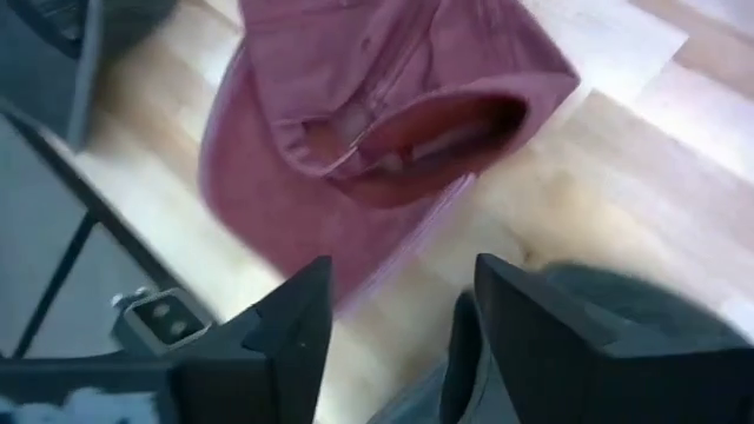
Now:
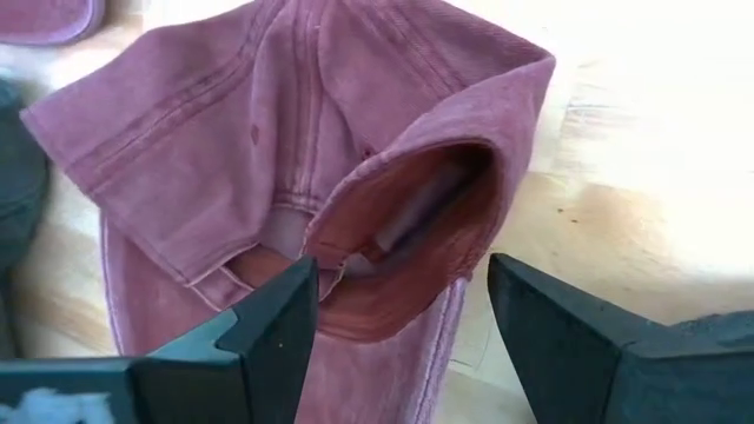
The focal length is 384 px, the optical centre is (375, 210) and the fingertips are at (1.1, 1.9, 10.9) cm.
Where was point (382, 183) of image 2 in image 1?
[442, 108]
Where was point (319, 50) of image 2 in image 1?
[440, 5]
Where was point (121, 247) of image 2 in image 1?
[241, 75]
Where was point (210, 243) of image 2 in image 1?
[302, 101]
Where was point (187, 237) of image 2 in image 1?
[291, 89]
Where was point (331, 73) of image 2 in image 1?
[439, 27]
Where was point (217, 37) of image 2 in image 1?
out of view
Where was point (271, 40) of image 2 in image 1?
out of view
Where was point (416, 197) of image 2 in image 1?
[454, 130]
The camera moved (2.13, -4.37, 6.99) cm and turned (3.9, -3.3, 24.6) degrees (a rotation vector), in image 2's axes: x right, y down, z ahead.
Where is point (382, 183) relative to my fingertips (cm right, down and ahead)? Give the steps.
In image 1: (442, 108)
Lens distortion: small
With the camera's turn undone = (442, 108) rotated by (-3.9, 3.3, -24.6) degrees = (420, 111)
Shift in y = 111 - 183 = -72 px
Pixels from centre = 111 - 210 = -99 px
Depth = (focal length · move down - pixels from centre · move ahead) / shift = (384 · (-4.37) - (-99) · 6.99) / (-72) = (-1678.08 - (-692.01)) / (-72) = -986.07 / (-72) = 13.7 cm
Right of the camera = (x - centre x) · depth / focal length = (382 - 375) · 13.7 / 384 = 0.2 cm
Down from the camera = (y - centre y) · depth / focal length = (183 - 210) · 13.7 / 384 = -1.0 cm
From the fingertips = (right, down, depth) - fingertips = (0.2, -1.0, 13.7) - (1.1, 1.9, 10.9) = (-0.9, -2.9, 2.8) cm
Between the fingers? no
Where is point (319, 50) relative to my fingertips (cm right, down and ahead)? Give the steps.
In image 1: (440, 5)
Lens distortion: small
With the camera's turn undone = (440, 5) rotated by (-3.9, 3.3, -24.6) degrees = (376, 23)
Shift in x = 376 - 319 = 57 px
Pixels from centre = 376 - 375 = 1 px
Depth = (focal length · move right - pixels from centre · move ahead) / shift = (384 · 2.13 - 1 · 6.99) / 57 = (817.92 - 6.99) / 57 = 810.93 / 57 = 14.2 cm
Right of the camera = (x - centre x) · depth / focal length = (319 - 375) · 14.2 / 384 = -2.1 cm
Down from the camera = (y - centre y) · depth / focal length = (50 - 210) · 14.2 / 384 = -5.9 cm
From the fingertips = (right, down, depth) - fingertips = (-2.1, -5.9, 14.2) - (1.1, 1.9, 10.9) = (-3.2, -7.8, 3.3) cm
Between the fingers? no
